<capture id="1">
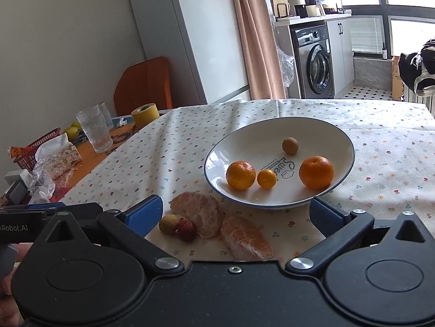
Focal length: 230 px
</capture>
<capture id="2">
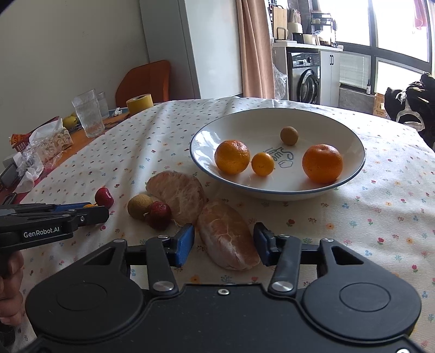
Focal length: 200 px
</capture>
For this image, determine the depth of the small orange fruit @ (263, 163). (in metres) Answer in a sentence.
From the lens, the small orange fruit @ (263, 163) is about 0.210 m away.

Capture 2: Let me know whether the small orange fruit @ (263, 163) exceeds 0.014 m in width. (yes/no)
Yes

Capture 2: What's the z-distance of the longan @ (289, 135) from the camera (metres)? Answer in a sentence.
By my estimate, the longan @ (289, 135) is 0.263 m from the camera.

